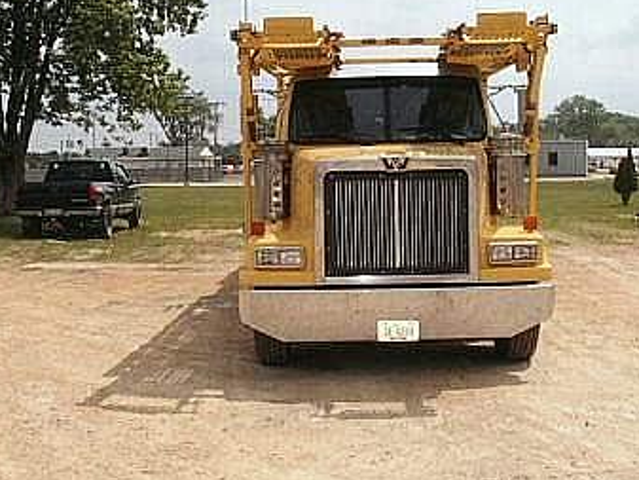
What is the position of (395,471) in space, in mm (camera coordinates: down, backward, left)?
(1306, -5872, -429)

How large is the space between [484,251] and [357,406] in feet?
5.09

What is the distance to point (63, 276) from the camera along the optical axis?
16500 mm

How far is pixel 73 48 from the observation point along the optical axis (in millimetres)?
26954

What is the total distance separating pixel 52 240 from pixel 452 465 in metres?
18.8

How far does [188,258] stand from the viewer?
61.7 ft

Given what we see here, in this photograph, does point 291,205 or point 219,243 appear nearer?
point 291,205

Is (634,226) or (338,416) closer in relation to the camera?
(338,416)

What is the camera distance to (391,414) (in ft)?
23.6

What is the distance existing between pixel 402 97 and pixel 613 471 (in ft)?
14.1

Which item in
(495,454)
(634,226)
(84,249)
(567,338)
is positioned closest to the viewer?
(495,454)

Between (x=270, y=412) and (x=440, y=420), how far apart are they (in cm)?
120

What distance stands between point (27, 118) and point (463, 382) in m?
23.1

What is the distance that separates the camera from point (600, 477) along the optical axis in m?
5.66

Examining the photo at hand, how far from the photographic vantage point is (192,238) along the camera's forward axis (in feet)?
77.2

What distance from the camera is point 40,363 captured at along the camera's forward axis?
922 centimetres

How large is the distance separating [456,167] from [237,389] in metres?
2.37

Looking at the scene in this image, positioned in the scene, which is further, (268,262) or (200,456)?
(268,262)

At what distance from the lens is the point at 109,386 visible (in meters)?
8.26

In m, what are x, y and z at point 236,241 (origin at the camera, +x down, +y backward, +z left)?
(0.04, -22.46, 1.77)

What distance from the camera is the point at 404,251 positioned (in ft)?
26.1

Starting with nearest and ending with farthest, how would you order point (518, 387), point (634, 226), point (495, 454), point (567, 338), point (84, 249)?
1. point (495, 454)
2. point (518, 387)
3. point (567, 338)
4. point (84, 249)
5. point (634, 226)

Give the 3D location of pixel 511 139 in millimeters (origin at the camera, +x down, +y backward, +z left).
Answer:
(-849, -8759, -1620)
